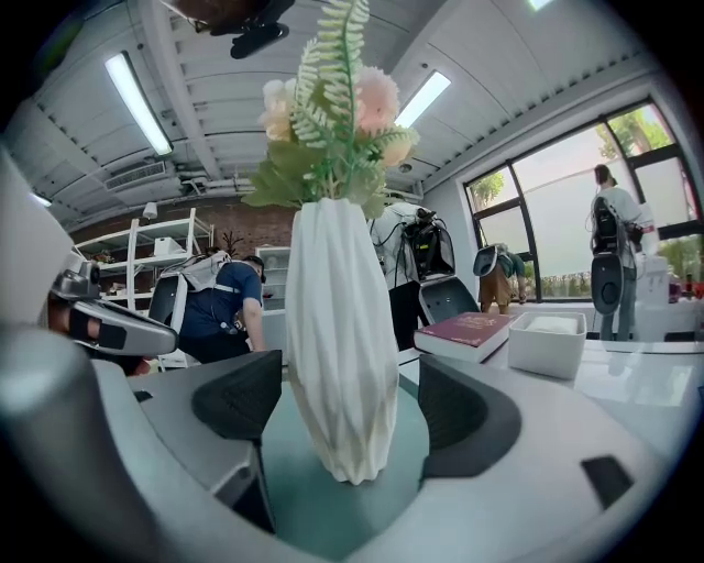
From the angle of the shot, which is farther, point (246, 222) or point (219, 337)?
point (246, 222)

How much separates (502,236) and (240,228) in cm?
418.1

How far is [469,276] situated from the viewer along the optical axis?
96.85 inches

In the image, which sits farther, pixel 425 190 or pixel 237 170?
pixel 425 190

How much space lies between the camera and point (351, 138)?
0.07 metres

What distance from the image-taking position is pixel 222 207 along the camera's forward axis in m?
2.19

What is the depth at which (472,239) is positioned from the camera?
2422 mm

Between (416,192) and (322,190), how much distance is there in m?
3.62

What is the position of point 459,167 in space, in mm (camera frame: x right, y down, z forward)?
(1815, -1854, 2209)

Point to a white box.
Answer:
(548, 339)

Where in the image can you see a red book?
[484, 329]

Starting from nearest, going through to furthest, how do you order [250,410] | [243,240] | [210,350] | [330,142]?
[250,410], [330,142], [210,350], [243,240]

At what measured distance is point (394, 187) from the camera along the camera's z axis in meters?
3.13

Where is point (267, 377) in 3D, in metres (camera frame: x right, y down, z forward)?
(-0.040, 0.048, 0.068)

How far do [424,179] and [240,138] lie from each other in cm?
315.7

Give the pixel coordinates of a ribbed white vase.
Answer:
(341, 353)

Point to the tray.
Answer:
(287, 484)

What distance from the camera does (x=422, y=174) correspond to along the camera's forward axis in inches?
107.89

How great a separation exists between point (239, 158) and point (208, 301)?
204.1 cm

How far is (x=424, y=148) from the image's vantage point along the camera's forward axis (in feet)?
6.81

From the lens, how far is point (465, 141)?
1.82 metres
